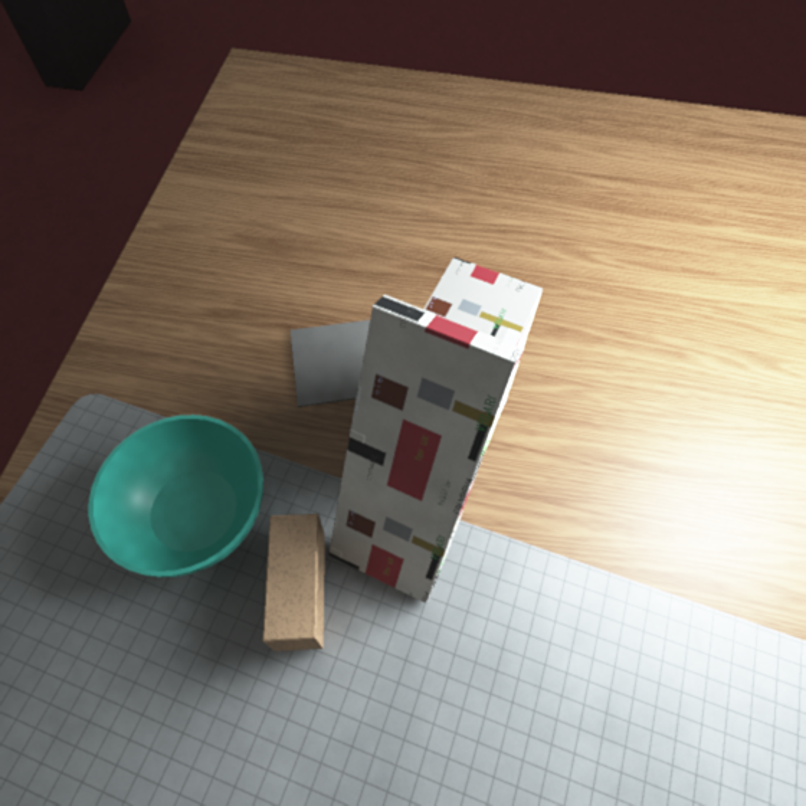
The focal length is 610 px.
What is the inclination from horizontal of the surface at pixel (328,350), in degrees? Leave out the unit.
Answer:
0
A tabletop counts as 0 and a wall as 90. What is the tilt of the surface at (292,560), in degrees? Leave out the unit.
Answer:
0
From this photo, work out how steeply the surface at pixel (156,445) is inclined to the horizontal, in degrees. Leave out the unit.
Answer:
65
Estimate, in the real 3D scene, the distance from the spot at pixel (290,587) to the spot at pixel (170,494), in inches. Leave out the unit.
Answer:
5.2
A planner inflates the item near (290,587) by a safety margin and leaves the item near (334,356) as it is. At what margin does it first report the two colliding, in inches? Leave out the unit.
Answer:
4.2
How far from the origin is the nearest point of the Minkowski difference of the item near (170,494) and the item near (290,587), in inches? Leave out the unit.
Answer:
0.4
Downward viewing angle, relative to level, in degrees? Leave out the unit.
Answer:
61
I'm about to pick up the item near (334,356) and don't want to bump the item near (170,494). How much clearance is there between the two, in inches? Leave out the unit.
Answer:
2.5
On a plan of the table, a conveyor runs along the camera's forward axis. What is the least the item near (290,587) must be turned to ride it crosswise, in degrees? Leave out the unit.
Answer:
87
